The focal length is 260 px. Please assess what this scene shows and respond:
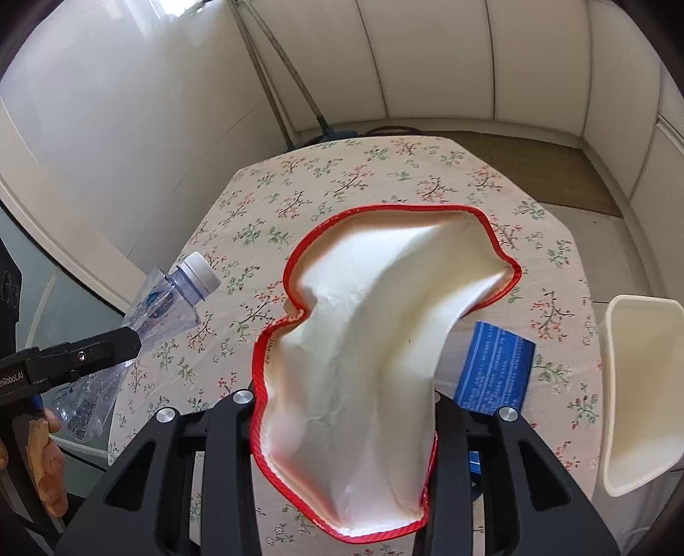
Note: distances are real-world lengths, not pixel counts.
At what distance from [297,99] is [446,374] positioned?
102.9cm

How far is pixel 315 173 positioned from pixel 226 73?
58.4cm

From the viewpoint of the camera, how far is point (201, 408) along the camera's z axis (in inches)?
9.73

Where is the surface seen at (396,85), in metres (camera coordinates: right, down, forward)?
(0.206, -0.676, 0.699)

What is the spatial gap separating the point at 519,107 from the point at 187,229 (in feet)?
3.687

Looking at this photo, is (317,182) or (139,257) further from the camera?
(139,257)

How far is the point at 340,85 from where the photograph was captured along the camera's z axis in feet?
2.451

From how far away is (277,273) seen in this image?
1.049 ft

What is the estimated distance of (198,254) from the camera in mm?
161

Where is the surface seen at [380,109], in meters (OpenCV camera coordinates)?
(0.160, -0.634, 0.806)

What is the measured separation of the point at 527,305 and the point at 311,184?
0.335m

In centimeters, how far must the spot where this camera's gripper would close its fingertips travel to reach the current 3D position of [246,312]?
20.2

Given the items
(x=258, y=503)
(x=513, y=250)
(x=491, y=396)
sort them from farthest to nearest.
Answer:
(x=513, y=250) > (x=258, y=503) > (x=491, y=396)

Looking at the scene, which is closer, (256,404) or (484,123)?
(256,404)

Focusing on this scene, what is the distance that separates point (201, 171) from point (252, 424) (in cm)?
70.0

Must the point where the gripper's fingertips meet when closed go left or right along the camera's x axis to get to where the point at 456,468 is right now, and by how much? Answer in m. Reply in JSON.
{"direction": "right", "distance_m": 0.028}

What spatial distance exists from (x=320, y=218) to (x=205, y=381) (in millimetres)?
252

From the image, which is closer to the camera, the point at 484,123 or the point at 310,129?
the point at 484,123

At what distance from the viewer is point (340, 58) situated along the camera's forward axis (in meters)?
0.648

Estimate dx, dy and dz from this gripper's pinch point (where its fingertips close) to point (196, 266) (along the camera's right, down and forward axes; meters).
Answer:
(-0.093, -0.047, 0.026)

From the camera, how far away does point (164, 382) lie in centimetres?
28.0

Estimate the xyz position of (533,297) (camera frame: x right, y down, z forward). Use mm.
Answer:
(197, 15, 210)

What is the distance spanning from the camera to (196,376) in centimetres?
27.3

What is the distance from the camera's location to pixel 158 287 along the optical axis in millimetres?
135

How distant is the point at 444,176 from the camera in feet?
1.078

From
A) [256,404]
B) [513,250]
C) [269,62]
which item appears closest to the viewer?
[256,404]

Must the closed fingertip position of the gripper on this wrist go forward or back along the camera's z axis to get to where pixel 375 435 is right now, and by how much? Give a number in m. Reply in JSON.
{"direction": "back", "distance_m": 0.061}
